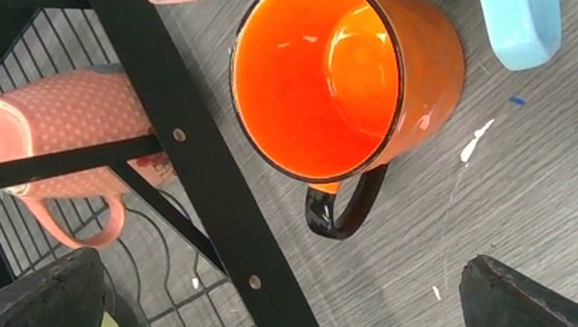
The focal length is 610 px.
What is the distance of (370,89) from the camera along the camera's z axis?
33.5cm

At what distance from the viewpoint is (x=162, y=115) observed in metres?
0.349

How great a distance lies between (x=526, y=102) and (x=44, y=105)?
0.242m

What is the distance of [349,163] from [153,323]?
26.1 cm

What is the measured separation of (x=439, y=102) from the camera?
28.3 centimetres

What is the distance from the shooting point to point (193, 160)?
350 mm

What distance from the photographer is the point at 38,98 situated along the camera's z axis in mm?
319

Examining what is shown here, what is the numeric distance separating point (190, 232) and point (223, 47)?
0.413 ft

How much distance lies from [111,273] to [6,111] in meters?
0.210

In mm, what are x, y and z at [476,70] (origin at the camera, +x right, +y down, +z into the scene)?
(94, -47, 307)

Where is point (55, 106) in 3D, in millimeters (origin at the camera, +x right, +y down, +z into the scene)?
(-120, -29, 319)

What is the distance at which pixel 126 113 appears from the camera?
34.0 cm

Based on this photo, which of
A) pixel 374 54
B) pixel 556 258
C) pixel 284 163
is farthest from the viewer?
pixel 374 54

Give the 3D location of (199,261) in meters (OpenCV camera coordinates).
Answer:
(-0.064, 0.069, 0.432)

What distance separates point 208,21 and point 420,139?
0.175 metres

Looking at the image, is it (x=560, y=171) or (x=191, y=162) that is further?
(x=191, y=162)

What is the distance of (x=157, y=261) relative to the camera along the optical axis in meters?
0.458

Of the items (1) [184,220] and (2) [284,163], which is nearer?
(2) [284,163]

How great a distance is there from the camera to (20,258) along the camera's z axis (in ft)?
1.777

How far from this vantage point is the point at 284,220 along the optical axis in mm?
391

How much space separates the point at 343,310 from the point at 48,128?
0.202 meters

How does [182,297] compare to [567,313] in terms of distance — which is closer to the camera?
[567,313]

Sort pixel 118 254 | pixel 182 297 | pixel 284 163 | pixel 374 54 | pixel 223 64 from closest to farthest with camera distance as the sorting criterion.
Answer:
pixel 284 163 → pixel 374 54 → pixel 223 64 → pixel 182 297 → pixel 118 254
